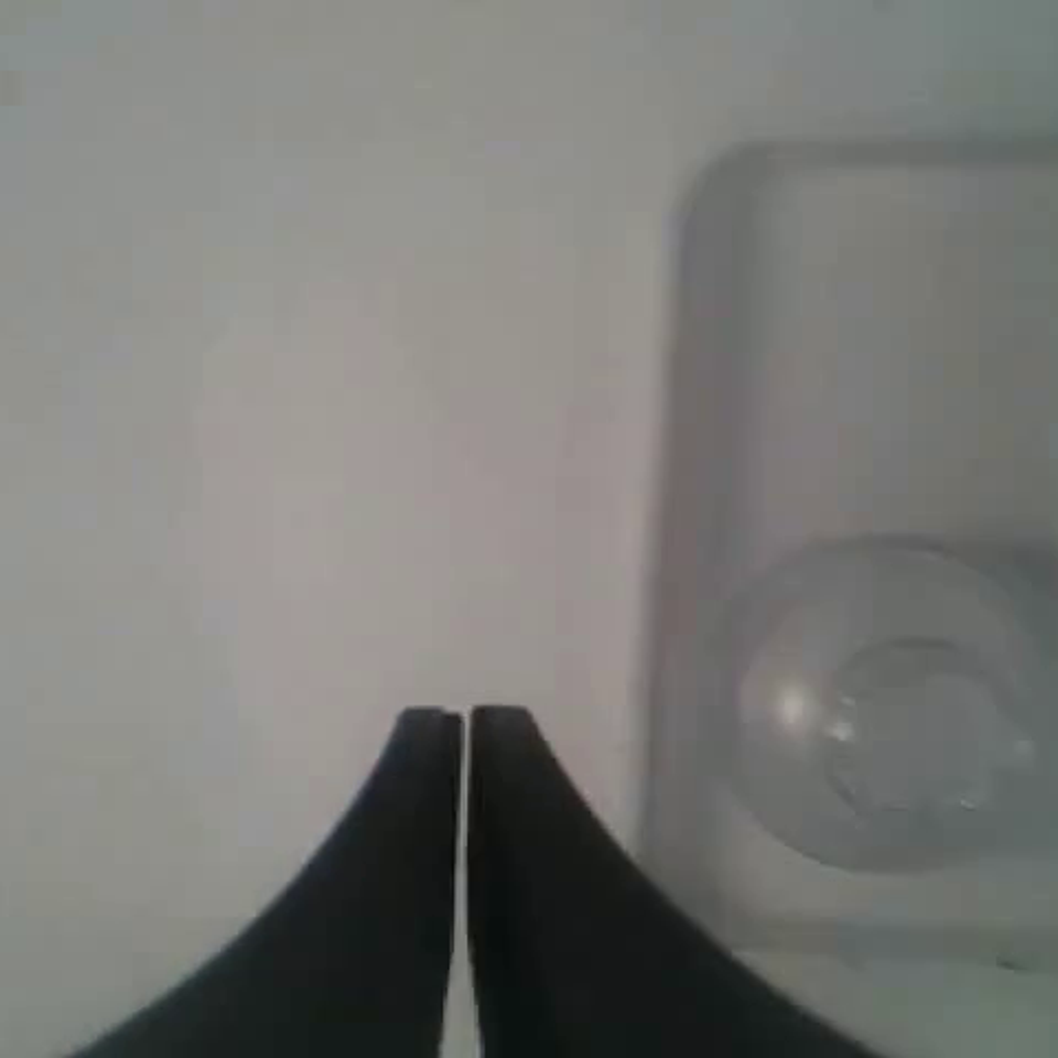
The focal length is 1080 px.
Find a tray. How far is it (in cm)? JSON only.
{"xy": [913, 287], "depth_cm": 31.4}
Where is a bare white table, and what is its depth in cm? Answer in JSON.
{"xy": [139, 441], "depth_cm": 35.3}
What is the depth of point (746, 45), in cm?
32.5
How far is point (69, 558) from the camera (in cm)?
35.5
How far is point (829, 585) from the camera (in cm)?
30.7
